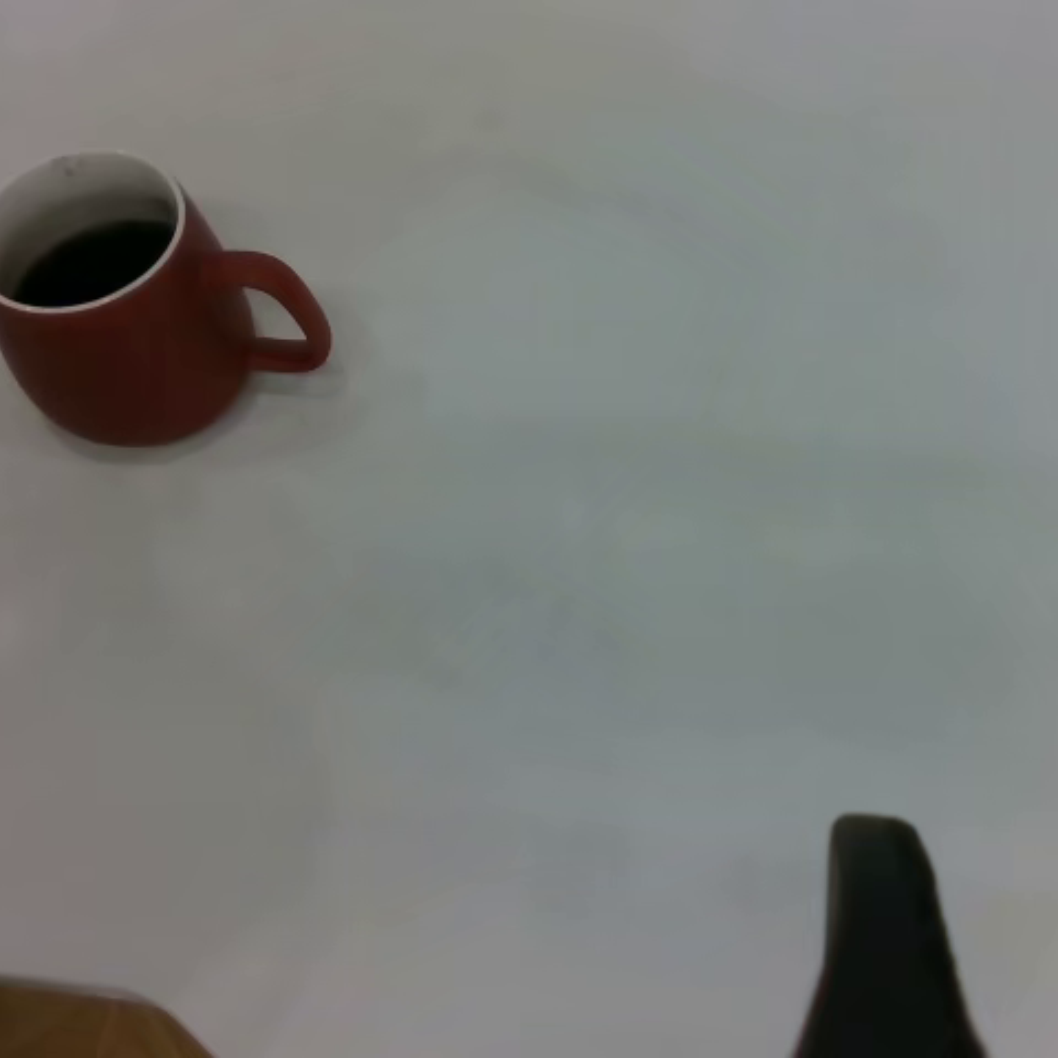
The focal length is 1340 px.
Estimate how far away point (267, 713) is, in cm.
50.5
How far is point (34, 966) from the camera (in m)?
0.46
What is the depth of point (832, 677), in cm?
51.7
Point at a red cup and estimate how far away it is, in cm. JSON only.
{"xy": [122, 364], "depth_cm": 51.2}
